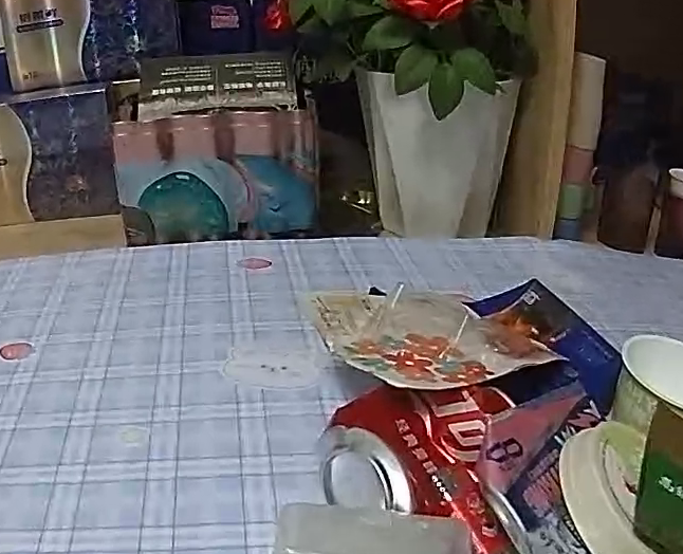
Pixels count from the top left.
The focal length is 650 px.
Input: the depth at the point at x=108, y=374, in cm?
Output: 41.3 centimeters.
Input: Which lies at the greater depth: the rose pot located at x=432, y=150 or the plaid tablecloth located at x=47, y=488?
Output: The rose pot.
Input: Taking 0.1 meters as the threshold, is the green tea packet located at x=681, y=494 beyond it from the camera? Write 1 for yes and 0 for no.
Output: 1
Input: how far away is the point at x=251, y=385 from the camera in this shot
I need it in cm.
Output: 41.1 centimeters.
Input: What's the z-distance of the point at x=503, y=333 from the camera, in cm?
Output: 40.8 centimeters.
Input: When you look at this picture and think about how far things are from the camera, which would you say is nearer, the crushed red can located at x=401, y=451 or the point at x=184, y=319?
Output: The crushed red can located at x=401, y=451.
